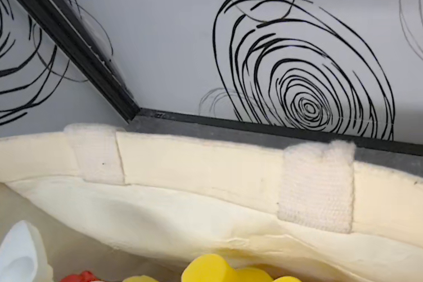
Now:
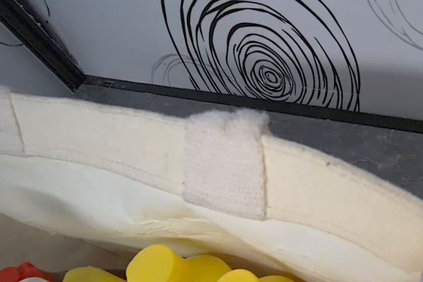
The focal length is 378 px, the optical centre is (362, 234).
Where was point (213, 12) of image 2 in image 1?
[259, 49]
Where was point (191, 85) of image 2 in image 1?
[235, 116]
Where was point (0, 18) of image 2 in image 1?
[71, 58]
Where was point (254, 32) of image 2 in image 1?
[296, 67]
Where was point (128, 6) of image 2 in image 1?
[183, 45]
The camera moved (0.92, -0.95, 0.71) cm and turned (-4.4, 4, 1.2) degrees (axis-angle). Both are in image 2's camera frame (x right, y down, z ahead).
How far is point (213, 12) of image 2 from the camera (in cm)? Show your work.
In image 1: (259, 49)
Lens distortion: small, but non-square pixels can throw off triangulation
Depth by eye ~ 52.9 cm
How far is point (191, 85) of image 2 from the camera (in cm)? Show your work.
In image 1: (235, 116)
Lens distortion: small, but non-square pixels can throw off triangulation
Depth by eye ~ 67.0 cm
